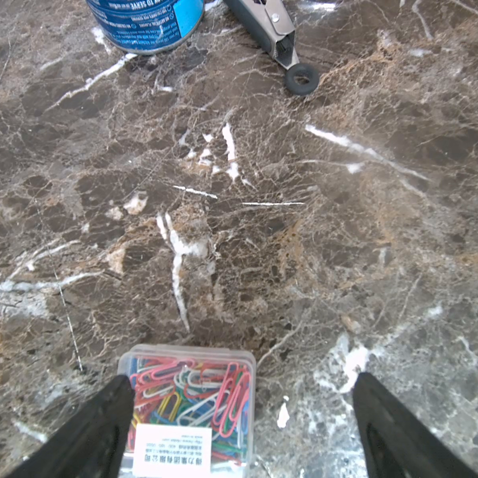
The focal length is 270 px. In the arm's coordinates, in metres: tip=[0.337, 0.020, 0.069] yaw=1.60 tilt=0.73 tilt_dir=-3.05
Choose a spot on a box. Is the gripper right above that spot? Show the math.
Box: at (192, 384)
Where the gripper would land: (249, 369)
Gap right in the picture ≈ -0.027 m
Gap up in the picture ≈ -0.007 m
Picture right, in the arm's axes = (cos(yaw), sin(yaw)) = (cos(1.60), sin(1.60)) = (-0.029, 1.000)
Picture up, in the arm's axes = (-sin(yaw), cos(yaw)) = (-1.000, -0.029)
Move = gap right · picture right + gap up · picture up = -0.027 · (-0.029, 1.000) + (-0.007) · (-1.000, -0.029) = (0.008, -0.027) m
Target = tip + move = (0.337, 0.020) + (0.008, -0.027) = (0.345, -0.007) m
Length of the move = √(0.008² + (-0.027)²) = 0.028 m
Lined up (within 0.02 m)? 0.028 ≥ 0.02, so no
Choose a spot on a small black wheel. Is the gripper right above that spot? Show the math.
Small black wheel: at (301, 77)
Where the gripper would land: (249, 369)
Gap right in the picture ≈ 0.036 m
Gap up in the picture ≈ 0.174 m
Picture right, in the arm's axes = (cos(yaw), sin(yaw)) = (cos(1.60), sin(1.60)) = (-0.029, 1.000)
Picture up, in the arm's axes = (-sin(yaw), cos(yaw)) = (-1.000, -0.029)
Move = gap right · picture right + gap up · picture up = 0.036 · (-0.029, 1.000) + 0.174 · (-1.000, -0.029) = (-0.175, 0.031) m
Target = tip + move = (0.337, 0.020) + (-0.175, 0.031) = (0.162, 0.051) m
Length of the move = √((-0.175)² + 0.031²) = 0.178 m
Lined up (within 0.02 m)? 0.178 ≥ 0.02, so no
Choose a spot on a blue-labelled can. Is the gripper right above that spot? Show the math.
Blue-labelled can: at (147, 27)
Where the gripper would land: (249, 369)
Gap right in the picture ≈ -0.069 m
Gap up in the picture ≈ 0.200 m
Picture right, in the arm's axes = (cos(yaw), sin(yaw)) = (cos(1.60), sin(1.60)) = (-0.029, 1.000)
Picture up, in the arm's axes = (-sin(yaw), cos(yaw)) = (-1.000, -0.029)
Move = gap right · picture right + gap up · picture up = -0.069 · (-0.029, 1.000) + 0.200 · (-1.000, -0.029) = (-0.198, -0.075) m
Target = tip + move = (0.337, 0.020) + (-0.198, -0.075) = (0.139, -0.055) m
Length of the move = √((-0.198)² + (-0.075)²) = 0.212 m
Lined up (within 0.02 m)? 0.212 ≥ 0.02, so no
